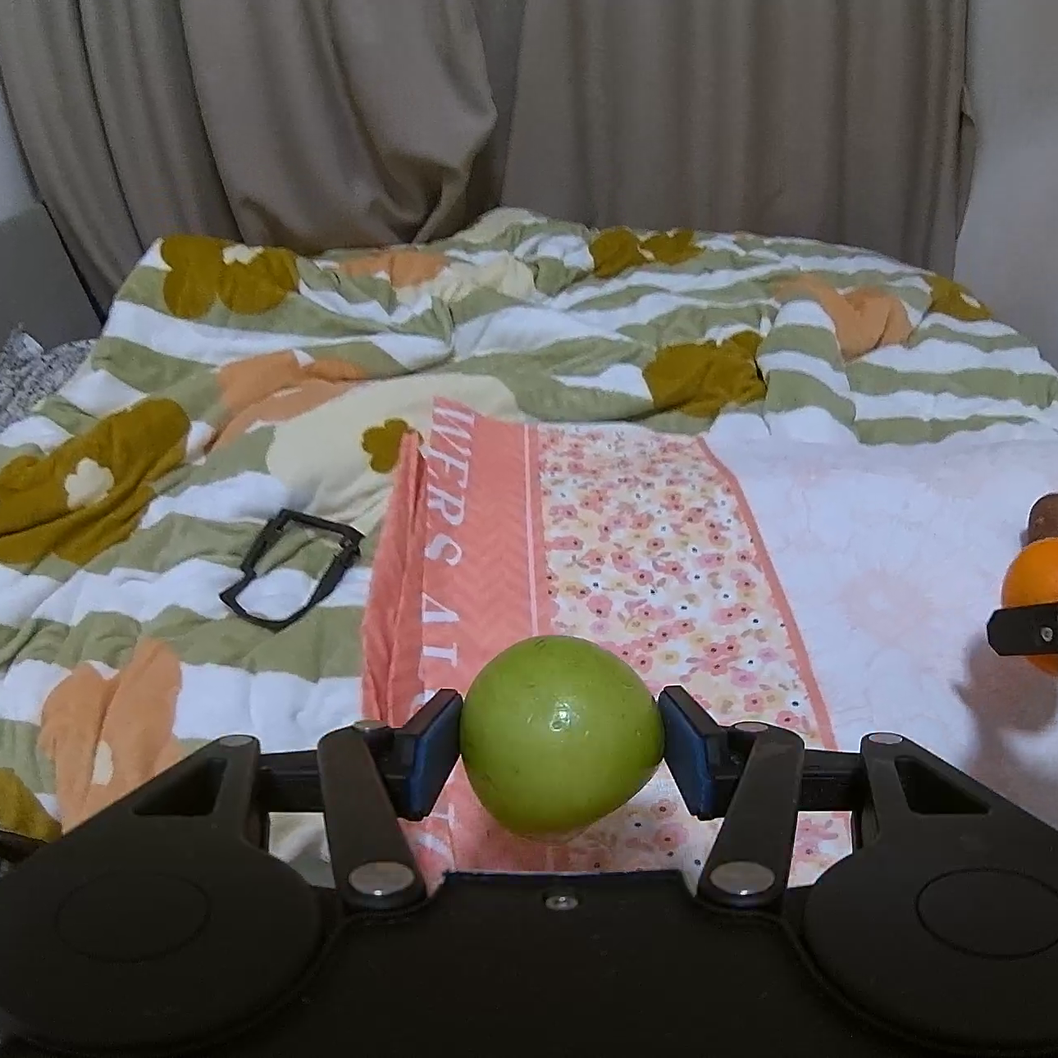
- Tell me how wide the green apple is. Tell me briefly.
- That'd be about 4.6 cm.
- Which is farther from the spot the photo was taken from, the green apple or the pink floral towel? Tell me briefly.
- The more distant is the pink floral towel.
